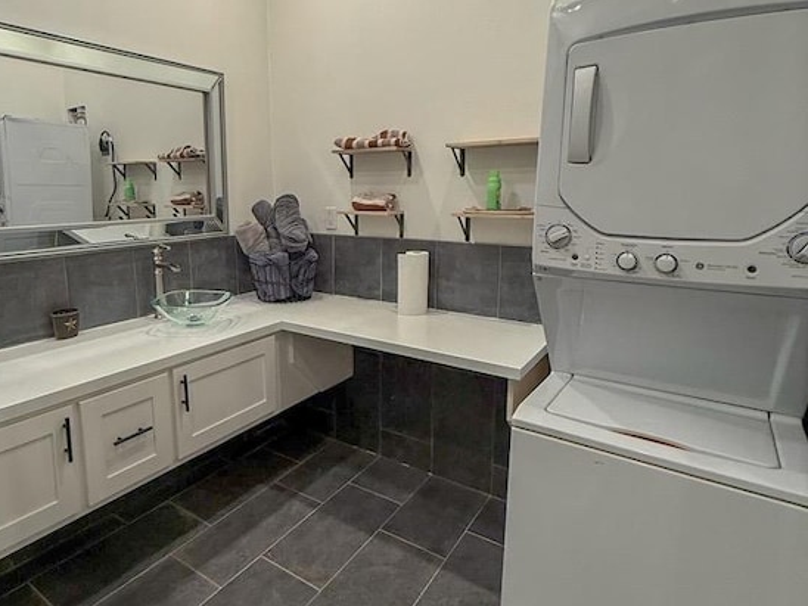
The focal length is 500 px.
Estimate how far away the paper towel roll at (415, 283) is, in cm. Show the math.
Edge pixels: (413, 250), (412, 316)
True size: about 26.9 cm
Size in pixels = sqrt((413 - 412)^2 + (316 - 250)^2) = 66 px
Depth = focal length * true size / size in pixels = 500 * 26.9 / 66 = 203.8 cm
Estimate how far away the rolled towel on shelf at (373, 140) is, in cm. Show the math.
Edge pixels: (333, 142), (412, 139)
True size: about 33.2 cm
Size in pixels = sqrt((412 - 333)^2 + (142 - 139)^2) = 79 px
Depth = focal length * true size / size in pixels = 500 * 33.2 / 79 = 210.1 cm
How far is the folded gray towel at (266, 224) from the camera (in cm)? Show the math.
Edge pixels: (263, 199), (271, 250)
True size: about 24.7 cm
Size in pixels = sqrt((271 - 263)^2 + (250 - 199)^2) = 52 px
Depth = focal length * true size / size in pixels = 500 * 24.7 / 52 = 237.5 cm
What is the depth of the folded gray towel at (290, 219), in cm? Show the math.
Edge pixels: (279, 196), (301, 252)
True size: about 28.2 cm
Size in pixels = sqrt((301 - 279)^2 + (252 - 196)^2) = 60 px
Depth = focal length * true size / size in pixels = 500 * 28.2 / 60 = 235.0 cm
